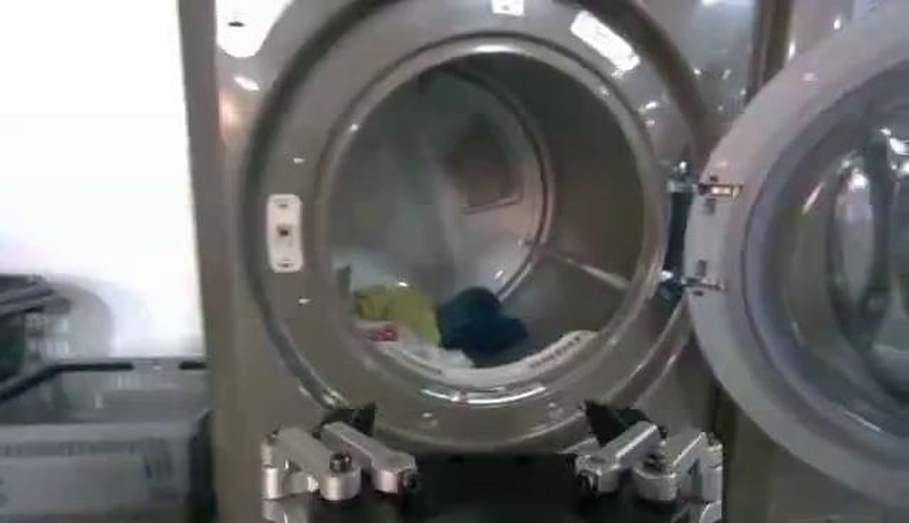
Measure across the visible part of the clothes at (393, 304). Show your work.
Physical size ~ 3.3 cm
Endpoints: (355, 291), (435, 318)
Apparent size = sqrt((435 - 355)**2 + (318 - 291)**2) = 84 px
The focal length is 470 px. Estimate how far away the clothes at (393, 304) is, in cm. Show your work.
Distance from the camera = focal length * physical size / apparent size = 470 * 3.3 / 84 = 18.5 cm
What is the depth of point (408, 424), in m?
0.097
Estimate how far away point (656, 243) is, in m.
0.104
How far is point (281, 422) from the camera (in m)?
0.090
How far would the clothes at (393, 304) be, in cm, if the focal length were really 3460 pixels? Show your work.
Distance from the camera = focal length * physical size / apparent size = 3460 * 3.3 / 84 = 135.9 cm
